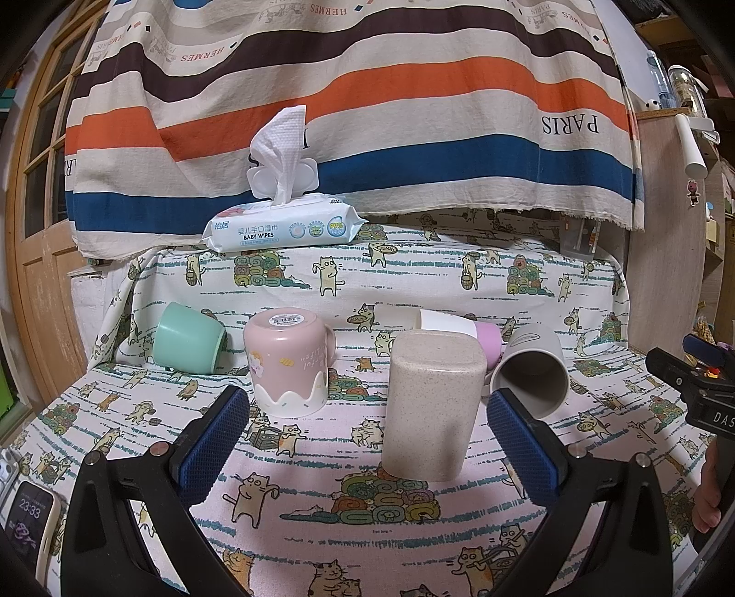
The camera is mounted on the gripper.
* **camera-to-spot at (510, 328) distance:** 42.6 cm.
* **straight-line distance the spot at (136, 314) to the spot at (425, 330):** 40.9 cm.
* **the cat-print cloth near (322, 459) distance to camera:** 21.0 cm.
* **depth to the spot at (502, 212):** 53.4 cm.
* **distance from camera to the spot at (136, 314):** 32.4 cm.
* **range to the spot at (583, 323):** 43.1 cm.
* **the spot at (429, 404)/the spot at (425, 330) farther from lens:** The spot at (425, 330).
